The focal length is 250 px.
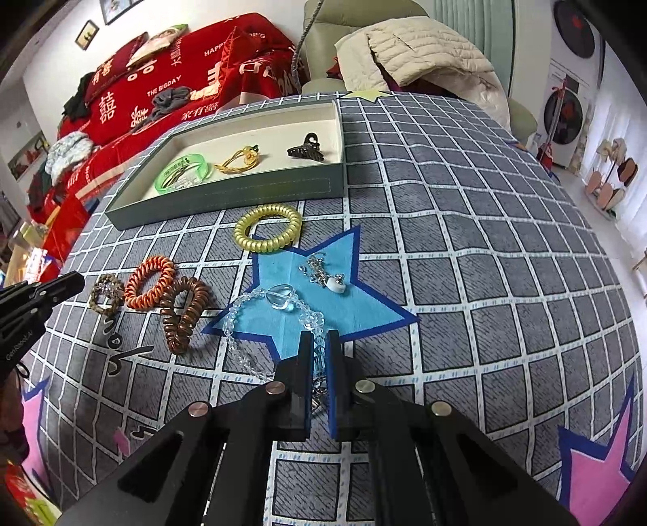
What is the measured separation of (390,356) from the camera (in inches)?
5.26

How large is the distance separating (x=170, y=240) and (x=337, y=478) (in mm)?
241

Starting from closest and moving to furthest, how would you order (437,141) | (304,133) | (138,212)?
(138,212)
(437,141)
(304,133)

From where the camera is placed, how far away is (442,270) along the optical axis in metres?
0.160

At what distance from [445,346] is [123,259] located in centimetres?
31.1

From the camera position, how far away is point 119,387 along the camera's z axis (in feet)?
0.439

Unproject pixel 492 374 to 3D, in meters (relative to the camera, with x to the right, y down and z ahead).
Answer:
(0.107, 0.059, 0.114)

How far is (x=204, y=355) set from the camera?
14.6 cm

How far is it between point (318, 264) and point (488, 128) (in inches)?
16.53

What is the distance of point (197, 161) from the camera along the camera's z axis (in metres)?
0.283

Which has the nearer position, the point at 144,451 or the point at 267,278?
the point at 144,451

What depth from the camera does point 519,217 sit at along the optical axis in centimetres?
18.0

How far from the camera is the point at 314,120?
0.331m

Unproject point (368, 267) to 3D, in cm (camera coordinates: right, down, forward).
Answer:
(3.6, -0.6, 16.9)

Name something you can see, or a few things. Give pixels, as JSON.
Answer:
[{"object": "crystal bead chain", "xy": [242, 319]}]

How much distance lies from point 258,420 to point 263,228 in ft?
0.553

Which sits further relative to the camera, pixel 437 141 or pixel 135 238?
pixel 437 141

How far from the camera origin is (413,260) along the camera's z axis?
0.169 meters
